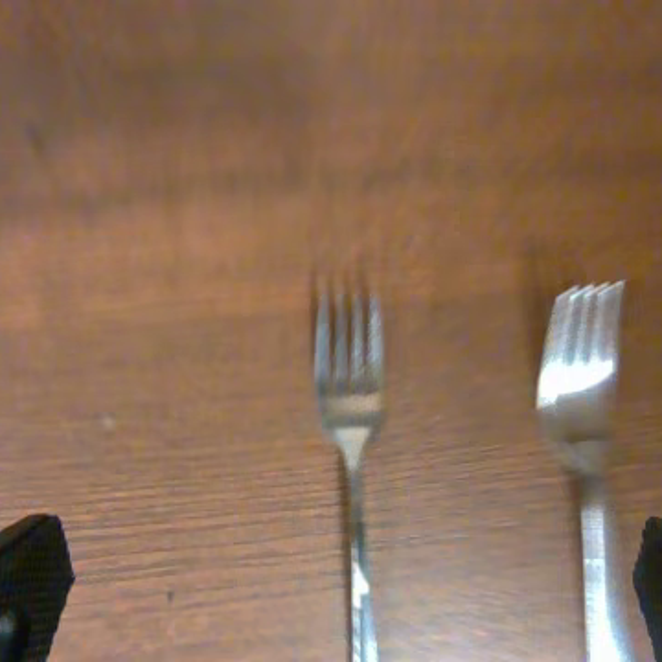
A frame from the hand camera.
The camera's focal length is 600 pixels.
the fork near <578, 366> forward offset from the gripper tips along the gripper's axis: 13.3 cm
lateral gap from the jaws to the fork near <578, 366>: 8.9 cm right
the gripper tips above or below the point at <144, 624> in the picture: above
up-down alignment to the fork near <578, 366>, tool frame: 3.8 cm down
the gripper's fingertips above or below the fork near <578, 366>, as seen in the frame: below
